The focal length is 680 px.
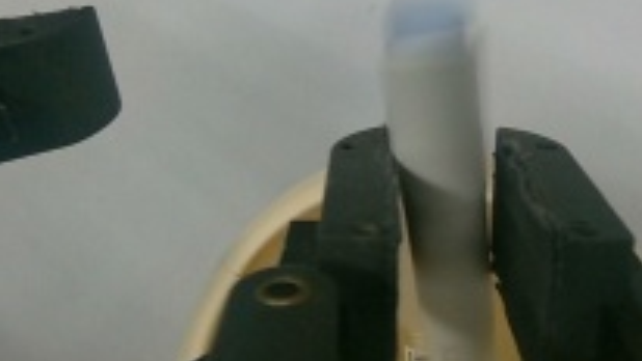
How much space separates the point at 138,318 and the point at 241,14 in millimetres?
135

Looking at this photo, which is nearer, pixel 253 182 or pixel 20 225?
pixel 253 182

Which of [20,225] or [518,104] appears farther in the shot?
[20,225]

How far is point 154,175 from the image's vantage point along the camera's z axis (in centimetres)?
29.0

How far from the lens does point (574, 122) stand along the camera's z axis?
0.718ft

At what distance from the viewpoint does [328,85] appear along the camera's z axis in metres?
0.268

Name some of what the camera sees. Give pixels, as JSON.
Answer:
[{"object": "pen", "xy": [440, 132]}]

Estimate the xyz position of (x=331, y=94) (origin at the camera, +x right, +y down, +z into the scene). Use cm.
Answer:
(0.5, -3.4, 26.6)

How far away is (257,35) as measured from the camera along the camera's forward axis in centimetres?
29.2

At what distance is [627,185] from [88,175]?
22.1 cm

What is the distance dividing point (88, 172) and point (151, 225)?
0.047 meters

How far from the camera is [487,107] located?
0.236 metres

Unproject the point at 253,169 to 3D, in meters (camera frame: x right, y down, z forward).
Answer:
(-0.026, -0.005, 0.269)

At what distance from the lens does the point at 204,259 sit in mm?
265

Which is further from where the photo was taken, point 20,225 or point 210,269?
point 20,225

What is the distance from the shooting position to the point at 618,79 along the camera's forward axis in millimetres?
217

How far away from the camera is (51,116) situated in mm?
128

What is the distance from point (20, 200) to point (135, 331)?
0.096 m
